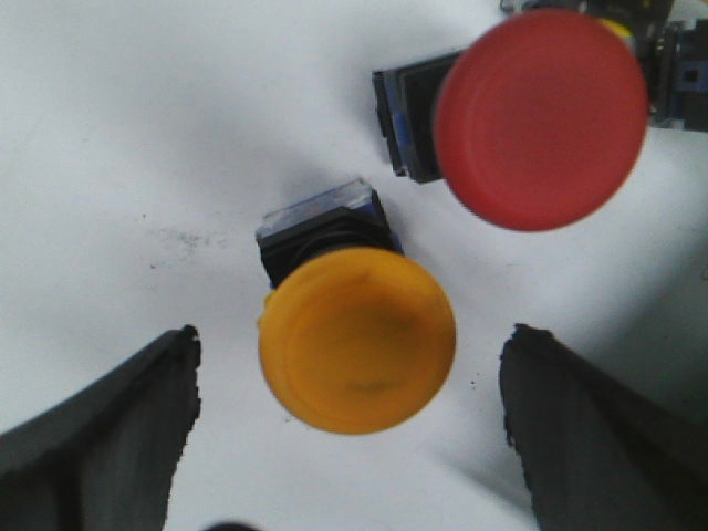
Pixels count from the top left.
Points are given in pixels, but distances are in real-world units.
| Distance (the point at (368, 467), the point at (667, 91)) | 6.2in. |
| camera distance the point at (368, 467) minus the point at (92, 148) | 1.7in. |
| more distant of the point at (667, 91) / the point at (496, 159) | The point at (667, 91). |
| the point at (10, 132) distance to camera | 6.1in. |
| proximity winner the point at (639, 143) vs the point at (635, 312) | The point at (639, 143). |
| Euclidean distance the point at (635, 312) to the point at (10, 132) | 8.3in. |
